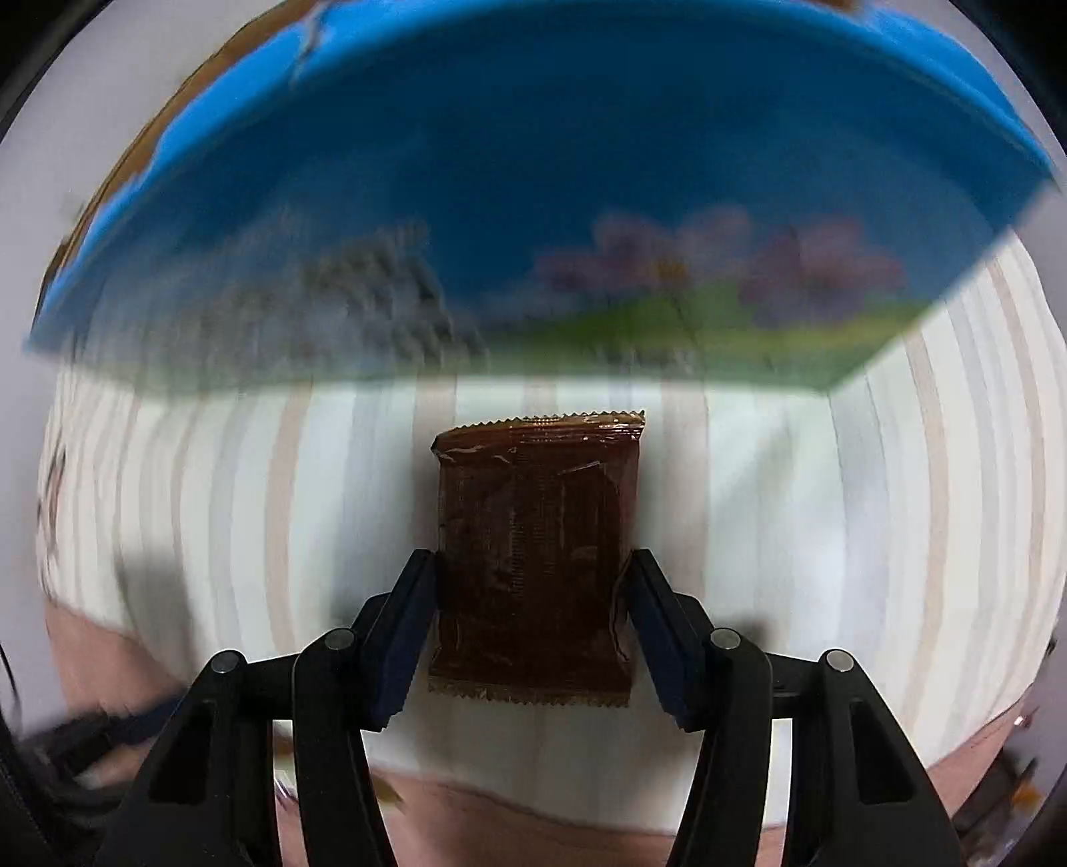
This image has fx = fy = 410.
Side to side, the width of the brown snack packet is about 47 mm.
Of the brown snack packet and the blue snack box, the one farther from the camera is the brown snack packet.
